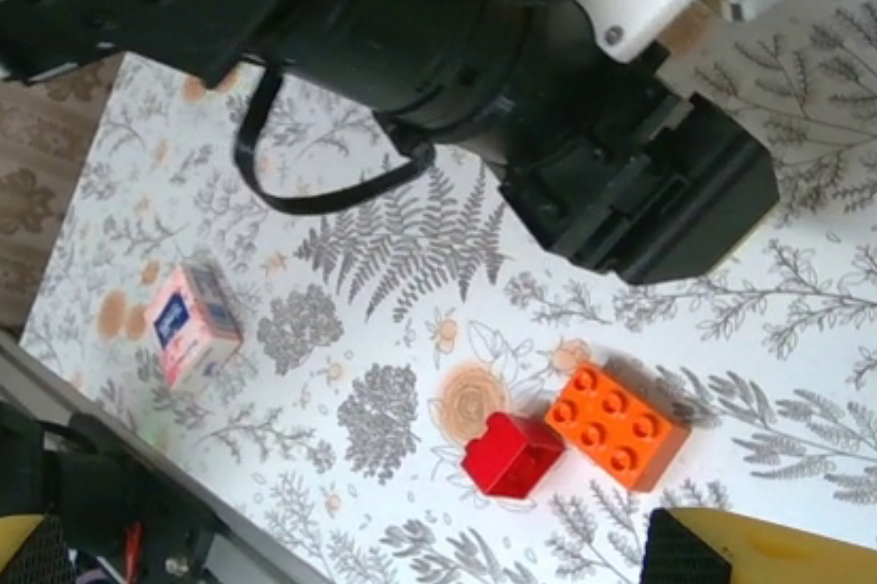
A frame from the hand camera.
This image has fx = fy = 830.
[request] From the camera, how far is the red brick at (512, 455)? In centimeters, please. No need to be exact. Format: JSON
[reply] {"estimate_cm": 35}
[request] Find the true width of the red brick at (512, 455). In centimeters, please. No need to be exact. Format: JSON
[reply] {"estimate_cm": 4}
